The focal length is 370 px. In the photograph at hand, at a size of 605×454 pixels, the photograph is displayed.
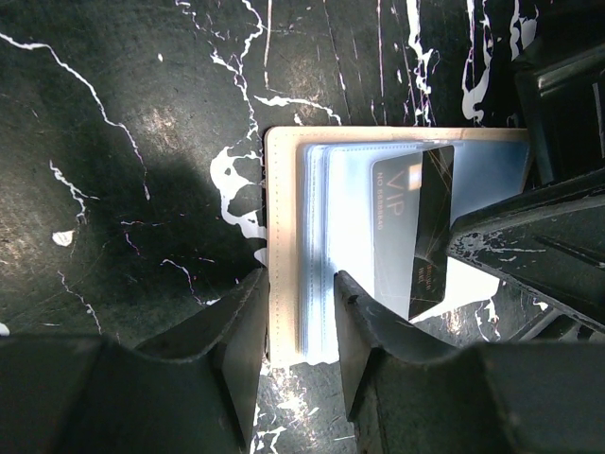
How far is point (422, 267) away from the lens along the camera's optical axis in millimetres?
184

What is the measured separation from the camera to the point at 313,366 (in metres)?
0.18

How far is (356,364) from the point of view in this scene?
9.6 cm

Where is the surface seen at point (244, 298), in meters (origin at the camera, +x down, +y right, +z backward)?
(0.020, -0.018, -0.109)

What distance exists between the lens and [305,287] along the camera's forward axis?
15.4 centimetres

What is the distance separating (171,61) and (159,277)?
73 millimetres

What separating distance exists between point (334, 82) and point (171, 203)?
0.255 ft

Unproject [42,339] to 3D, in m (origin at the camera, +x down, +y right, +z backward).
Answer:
(0.010, -0.024, -0.034)

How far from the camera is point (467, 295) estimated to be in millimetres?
214

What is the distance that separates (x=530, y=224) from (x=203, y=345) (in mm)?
138

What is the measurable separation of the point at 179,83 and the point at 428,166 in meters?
0.11

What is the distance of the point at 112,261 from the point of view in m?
0.12

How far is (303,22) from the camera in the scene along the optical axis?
133 mm

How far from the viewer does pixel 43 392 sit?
31mm

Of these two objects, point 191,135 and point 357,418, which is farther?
point 191,135

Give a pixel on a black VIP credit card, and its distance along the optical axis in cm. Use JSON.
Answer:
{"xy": [415, 236], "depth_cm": 17.7}

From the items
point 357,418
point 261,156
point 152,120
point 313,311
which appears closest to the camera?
point 357,418

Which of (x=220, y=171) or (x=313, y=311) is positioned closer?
(x=220, y=171)
